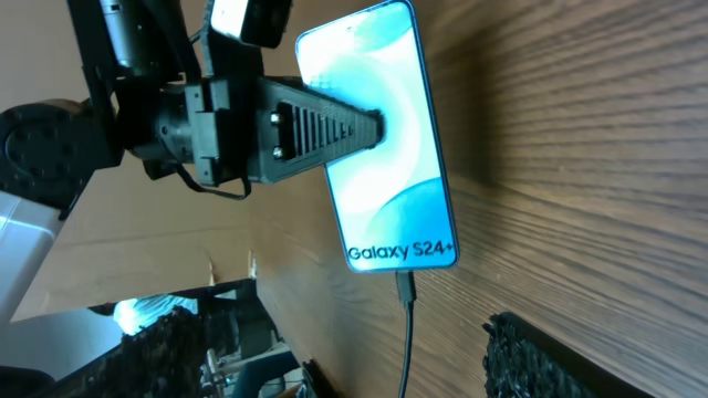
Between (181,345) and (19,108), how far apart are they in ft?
0.76

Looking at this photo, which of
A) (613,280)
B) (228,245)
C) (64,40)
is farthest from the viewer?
(228,245)

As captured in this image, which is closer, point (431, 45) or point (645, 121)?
point (645, 121)

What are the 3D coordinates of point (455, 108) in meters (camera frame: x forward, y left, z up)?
(0.273, -0.079, 0.067)

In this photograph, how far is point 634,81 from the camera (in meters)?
0.17

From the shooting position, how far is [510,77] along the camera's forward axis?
229 mm

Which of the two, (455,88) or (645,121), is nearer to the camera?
(645,121)

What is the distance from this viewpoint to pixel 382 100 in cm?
20.8

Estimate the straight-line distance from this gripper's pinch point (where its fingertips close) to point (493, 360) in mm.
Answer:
39

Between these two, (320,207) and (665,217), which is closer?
(665,217)

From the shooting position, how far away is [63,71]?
719 mm

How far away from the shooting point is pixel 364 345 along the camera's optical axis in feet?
1.46

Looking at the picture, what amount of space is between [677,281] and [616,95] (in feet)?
0.30

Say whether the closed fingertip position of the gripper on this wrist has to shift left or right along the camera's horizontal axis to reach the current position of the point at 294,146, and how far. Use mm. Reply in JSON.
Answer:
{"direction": "left", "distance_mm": 34}

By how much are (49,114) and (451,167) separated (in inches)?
10.87

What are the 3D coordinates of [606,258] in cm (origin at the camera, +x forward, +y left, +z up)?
(18.8, -13.5, -3.2)

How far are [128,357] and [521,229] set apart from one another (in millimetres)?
225

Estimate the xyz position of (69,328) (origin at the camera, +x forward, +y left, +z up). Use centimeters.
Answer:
(305.3, 241.8, -113.2)

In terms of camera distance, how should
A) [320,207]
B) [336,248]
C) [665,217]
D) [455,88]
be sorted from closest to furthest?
[665,217]
[455,88]
[336,248]
[320,207]

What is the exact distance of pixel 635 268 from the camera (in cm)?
17.7

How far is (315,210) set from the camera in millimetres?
541

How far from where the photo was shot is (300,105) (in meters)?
0.21

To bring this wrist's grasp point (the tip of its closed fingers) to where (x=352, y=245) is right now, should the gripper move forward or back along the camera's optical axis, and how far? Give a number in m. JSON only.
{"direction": "forward", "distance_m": 0.130}

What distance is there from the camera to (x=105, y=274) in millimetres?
777

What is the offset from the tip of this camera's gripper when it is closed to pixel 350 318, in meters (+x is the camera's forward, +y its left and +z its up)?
(0.378, 0.001, -0.125)

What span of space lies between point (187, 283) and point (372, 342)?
61.4 centimetres

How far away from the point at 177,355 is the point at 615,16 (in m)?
0.23
